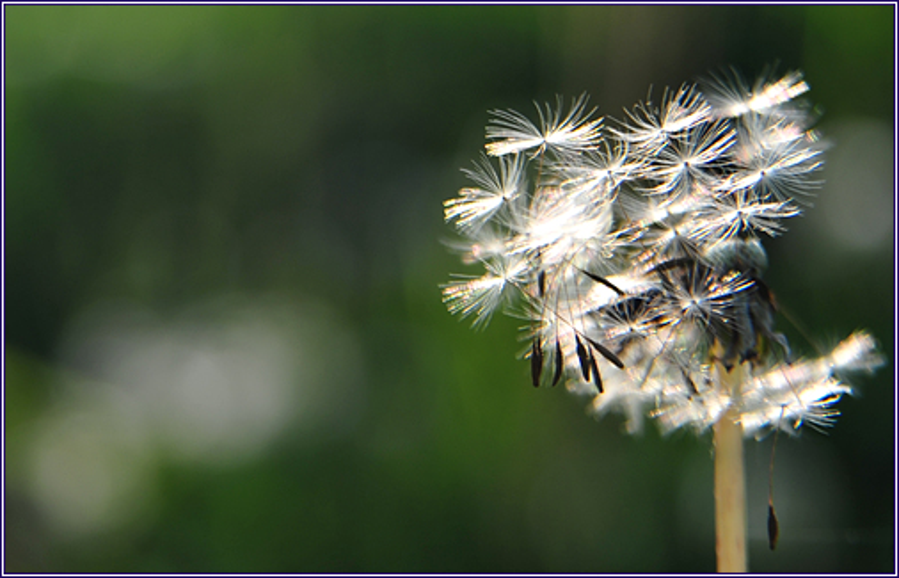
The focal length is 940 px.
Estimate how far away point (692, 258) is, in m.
0.086
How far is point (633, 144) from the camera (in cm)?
9.4
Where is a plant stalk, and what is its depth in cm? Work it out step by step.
Pixel: (729, 481)
Opposite edges: (720, 363), (731, 571)
Size in pixels = sqrt((731 - 720)^2 + (571 - 363)^2) = 208 px
Physical size: about 1.7 cm
Depth = focal length * physical size / size in pixels = 940 * 1.7 / 208 = 7.7 cm
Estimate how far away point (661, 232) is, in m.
0.090
